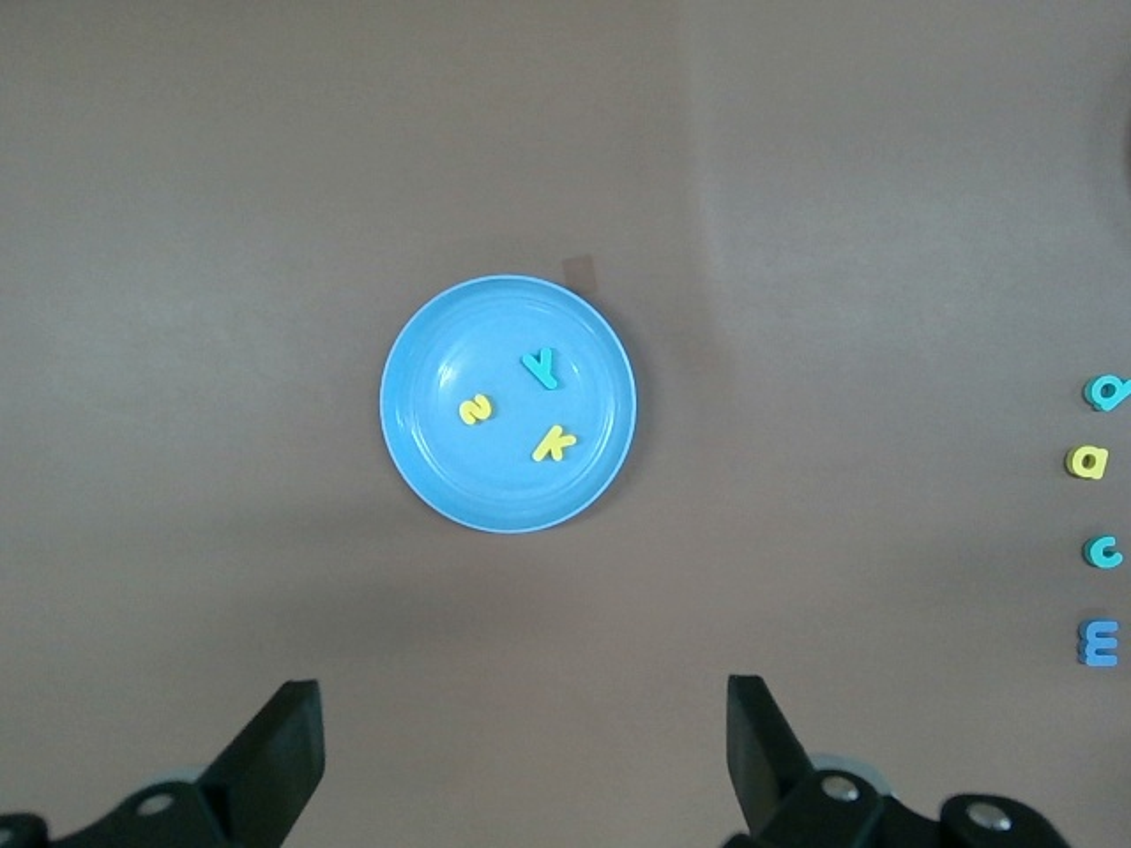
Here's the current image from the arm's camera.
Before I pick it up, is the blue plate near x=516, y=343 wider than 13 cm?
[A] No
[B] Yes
[B] Yes
